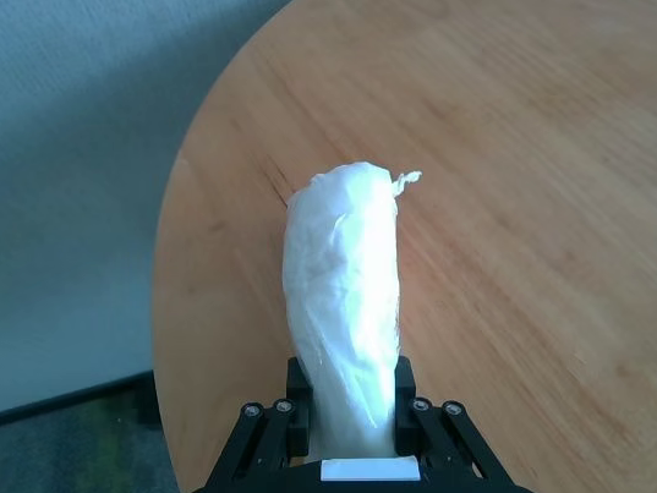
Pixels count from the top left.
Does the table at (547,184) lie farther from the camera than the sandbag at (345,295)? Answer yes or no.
yes
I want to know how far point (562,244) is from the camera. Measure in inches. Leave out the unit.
8.7
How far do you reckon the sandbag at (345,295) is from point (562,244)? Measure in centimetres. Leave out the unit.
11.9
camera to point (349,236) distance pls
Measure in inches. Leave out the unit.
6.6
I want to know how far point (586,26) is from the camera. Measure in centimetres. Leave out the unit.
29.9
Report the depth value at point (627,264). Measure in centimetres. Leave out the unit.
21.1
